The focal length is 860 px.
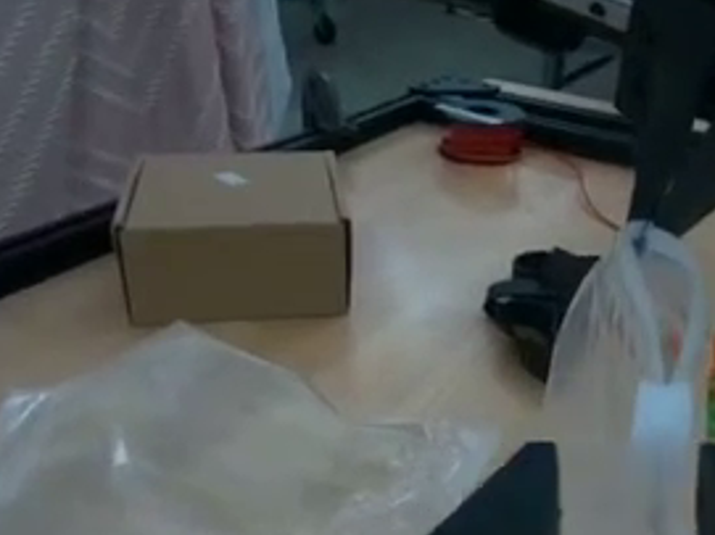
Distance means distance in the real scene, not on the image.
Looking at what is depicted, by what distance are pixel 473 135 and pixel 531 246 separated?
16.4cm

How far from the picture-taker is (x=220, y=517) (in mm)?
310

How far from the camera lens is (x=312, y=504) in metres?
0.314

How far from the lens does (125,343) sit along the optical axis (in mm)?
423

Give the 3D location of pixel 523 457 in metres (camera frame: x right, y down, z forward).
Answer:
(0.019, 0.022, 0.098)

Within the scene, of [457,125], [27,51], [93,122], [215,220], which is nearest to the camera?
[215,220]

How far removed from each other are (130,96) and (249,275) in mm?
981

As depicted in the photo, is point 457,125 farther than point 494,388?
Yes

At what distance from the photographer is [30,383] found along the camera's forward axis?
39.3cm

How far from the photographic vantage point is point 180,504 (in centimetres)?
31.8

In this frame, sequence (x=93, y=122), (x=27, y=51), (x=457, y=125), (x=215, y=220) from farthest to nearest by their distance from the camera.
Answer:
(x=93, y=122) > (x=27, y=51) > (x=457, y=125) > (x=215, y=220)

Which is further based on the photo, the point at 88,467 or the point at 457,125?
the point at 457,125

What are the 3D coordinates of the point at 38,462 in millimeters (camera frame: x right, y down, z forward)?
(-104, 67, 312)

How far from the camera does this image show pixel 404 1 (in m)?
4.961

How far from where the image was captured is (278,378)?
319 millimetres

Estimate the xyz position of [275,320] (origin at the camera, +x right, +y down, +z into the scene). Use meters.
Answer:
(-0.038, 0.027, 0.442)

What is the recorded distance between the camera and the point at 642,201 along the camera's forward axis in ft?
0.770

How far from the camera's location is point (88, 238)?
501mm

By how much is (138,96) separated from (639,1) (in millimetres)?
1176

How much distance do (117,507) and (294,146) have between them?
1.190ft

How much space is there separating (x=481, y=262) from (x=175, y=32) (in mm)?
961

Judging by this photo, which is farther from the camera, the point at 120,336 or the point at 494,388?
the point at 120,336

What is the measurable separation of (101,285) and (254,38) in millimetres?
1106
